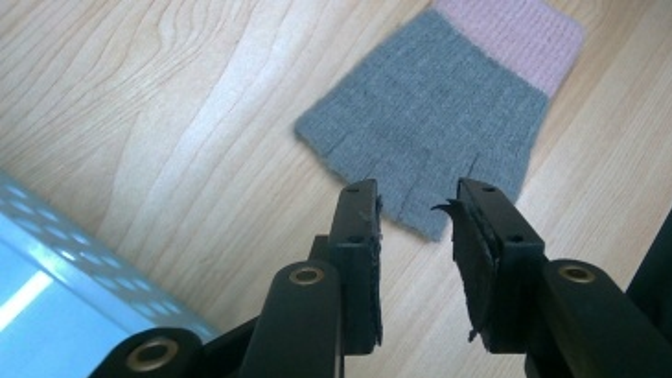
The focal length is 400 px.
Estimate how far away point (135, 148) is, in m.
0.185
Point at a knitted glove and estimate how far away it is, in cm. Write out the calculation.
Location: (426, 120)
Edges: (396, 34), (524, 171)
Apparent size = sqrt((524 - 396)^2 + (171 - 34)^2) = 187 px
Real size ≈ 9.9 cm
Depth = focal length * real size / apparent size = 400 * 9.9 / 187 = 21.2 cm
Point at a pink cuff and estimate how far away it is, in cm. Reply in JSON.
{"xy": [523, 34], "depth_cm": 21.6}
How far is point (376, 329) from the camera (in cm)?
8.9
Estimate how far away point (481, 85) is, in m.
0.211
